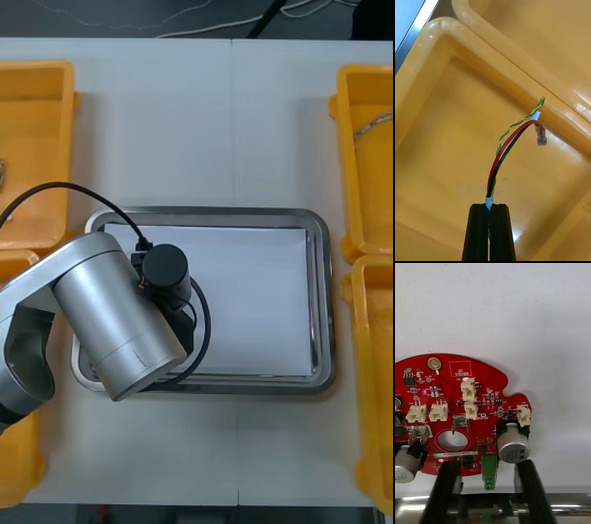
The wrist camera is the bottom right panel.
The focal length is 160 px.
- the round red circuit board at x=456, y=414 distance from lens (centimetres): 8.6
- the green connector at x=489, y=473 major axis length (centimetres): 2.1
- straight-line distance the green connector at x=489, y=473 to the round red circuit board at x=456, y=414 (centimetres): 4.3
